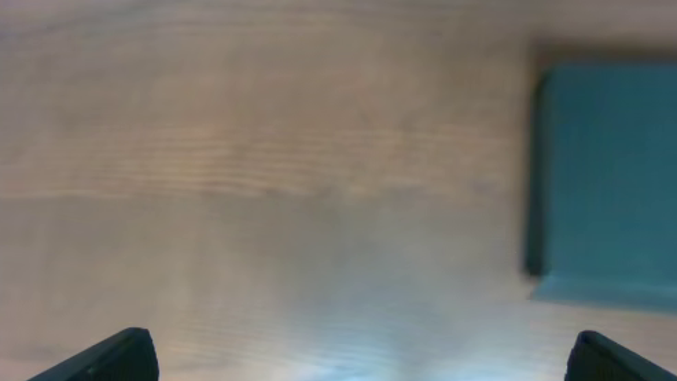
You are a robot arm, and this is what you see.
Operator: 5 in — is the spot at pixel (636, 361) closer than that to the camera?
[A] No [B] Yes
Robot: B
Operator: Looking at this photo, is the spot at pixel (493, 43) or the spot at pixel (138, 76) farther from where the picture was taken?
[A] the spot at pixel (138, 76) [B] the spot at pixel (493, 43)
Robot: A
Operator: Tell me the distance from the viewpoint to the spot at pixel (611, 13).
[A] 17.5 in [B] 27.7 in [C] 44.0 in [D] 11.1 in
Robot: A
Operator: Estimate the camera's range to the spot at pixel (4, 259).
[A] 22.0 in [B] 37.8 in
Robot: A
Operator: dist the spot at pixel (457, 303) to the spot at pixel (4, 259)?
[A] 21.4 in [B] 39.2 in
Robot: A
Operator: Checking: how far is the spot at pixel (496, 341) from my camera right now?
[A] 16.8 in [B] 34.5 in
Robot: A
Operator: Is the spot at pixel (457, 303) less than 10 in out from the lens?
[A] No [B] Yes
Robot: A
